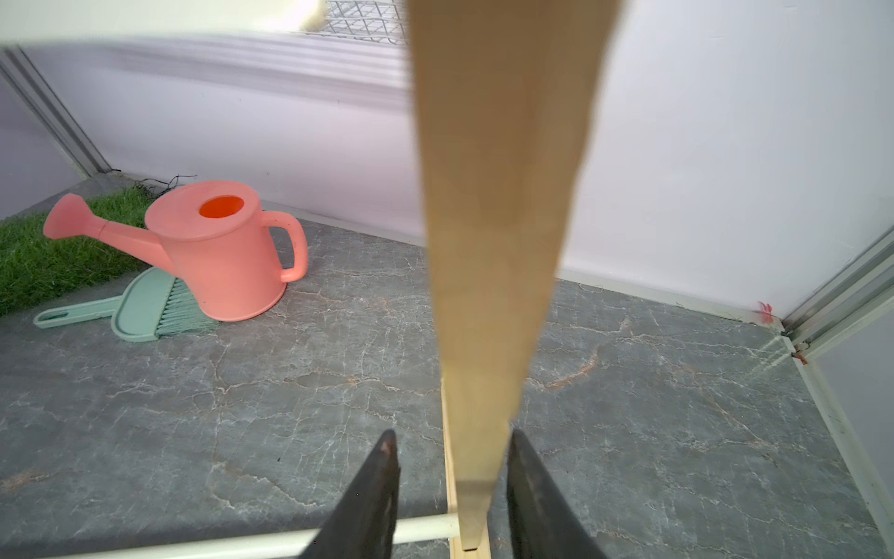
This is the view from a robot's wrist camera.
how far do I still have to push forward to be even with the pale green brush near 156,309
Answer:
Roughly 24.3 cm ahead of the tips.
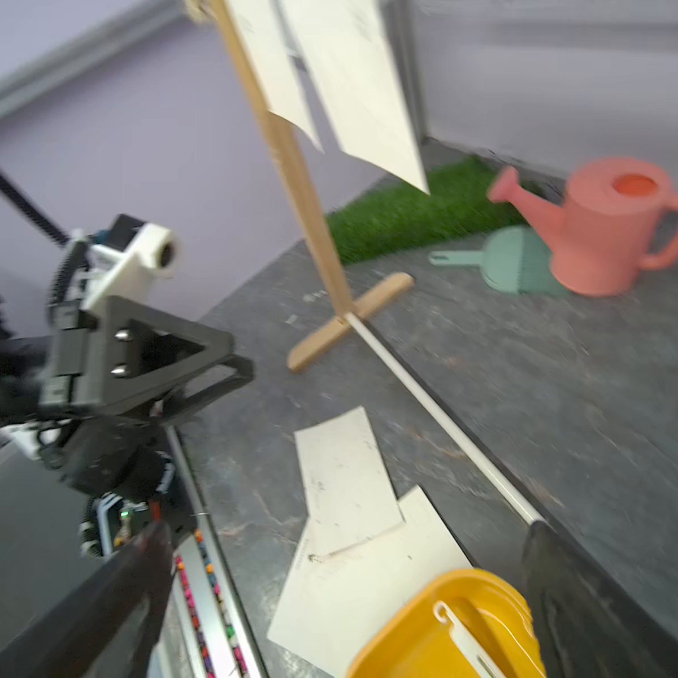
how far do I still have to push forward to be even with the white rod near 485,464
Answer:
Roughly 22.1 cm ahead of the tips.
